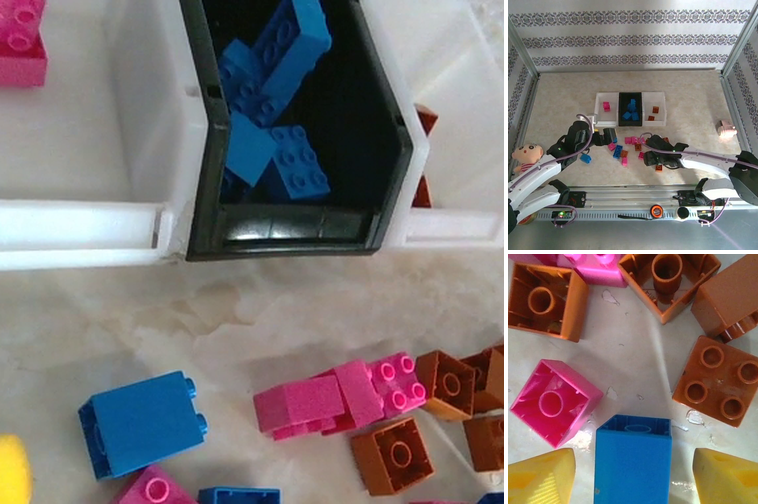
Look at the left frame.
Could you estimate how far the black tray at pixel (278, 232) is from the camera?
0.267 m.
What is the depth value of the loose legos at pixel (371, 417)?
0.257 m.
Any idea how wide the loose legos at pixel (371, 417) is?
0.030 m.
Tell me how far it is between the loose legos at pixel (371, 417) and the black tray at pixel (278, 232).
0.103 m.
